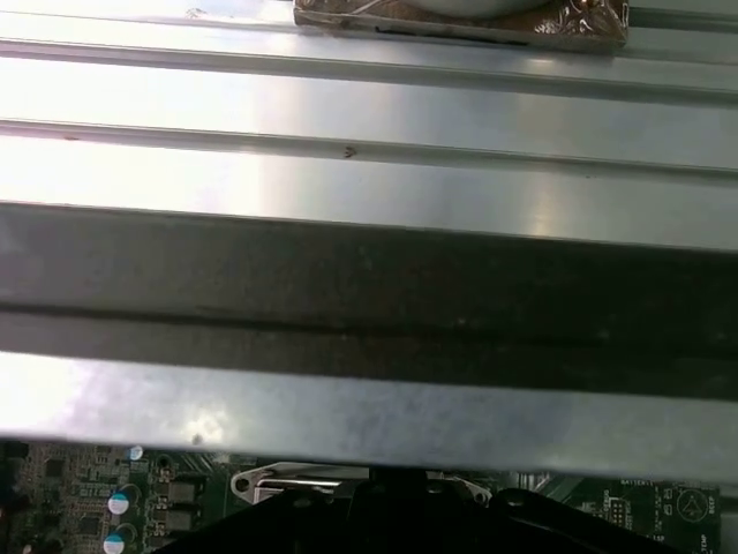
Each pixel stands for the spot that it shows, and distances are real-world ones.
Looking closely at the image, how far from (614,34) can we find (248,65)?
175 millimetres

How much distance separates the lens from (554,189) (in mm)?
220

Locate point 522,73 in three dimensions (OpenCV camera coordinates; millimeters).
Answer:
(76, -102, 222)

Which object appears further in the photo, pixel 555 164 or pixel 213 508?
pixel 555 164

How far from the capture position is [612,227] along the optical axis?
0.216m

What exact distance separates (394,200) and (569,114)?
9.5cm

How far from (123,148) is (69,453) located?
138mm

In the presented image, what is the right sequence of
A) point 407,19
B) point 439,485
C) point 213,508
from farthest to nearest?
1. point 407,19
2. point 213,508
3. point 439,485

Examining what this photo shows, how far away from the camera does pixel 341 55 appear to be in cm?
22.1

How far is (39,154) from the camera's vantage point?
0.708 ft

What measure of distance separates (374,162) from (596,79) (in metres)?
0.117

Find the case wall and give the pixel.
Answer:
(369, 300)

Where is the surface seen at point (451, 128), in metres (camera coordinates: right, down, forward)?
(0.041, -0.074, 0.220)

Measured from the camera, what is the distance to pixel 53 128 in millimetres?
218

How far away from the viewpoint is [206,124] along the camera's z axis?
218 mm

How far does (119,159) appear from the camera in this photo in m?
0.217

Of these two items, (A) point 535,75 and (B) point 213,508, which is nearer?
(B) point 213,508

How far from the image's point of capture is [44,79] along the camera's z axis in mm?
217
